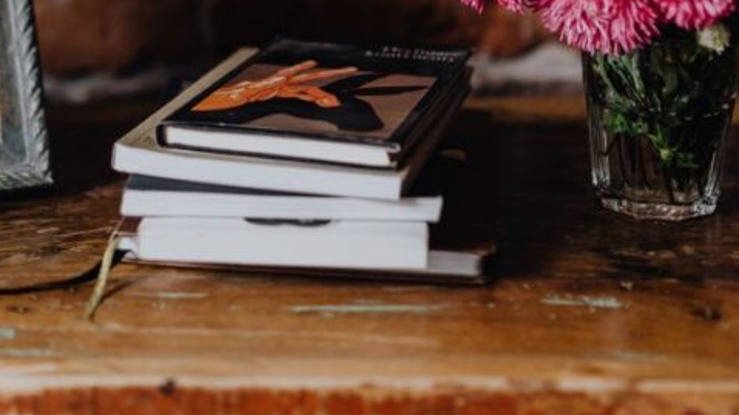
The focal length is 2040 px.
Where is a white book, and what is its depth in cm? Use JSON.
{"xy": [431, 266], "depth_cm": 101.5}
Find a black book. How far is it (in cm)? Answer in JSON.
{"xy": [321, 104], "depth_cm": 107.6}
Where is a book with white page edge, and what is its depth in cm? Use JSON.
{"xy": [300, 263], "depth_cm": 101.9}
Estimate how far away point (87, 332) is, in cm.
97.5
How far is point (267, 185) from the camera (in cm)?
102.7
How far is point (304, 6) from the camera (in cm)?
136.9
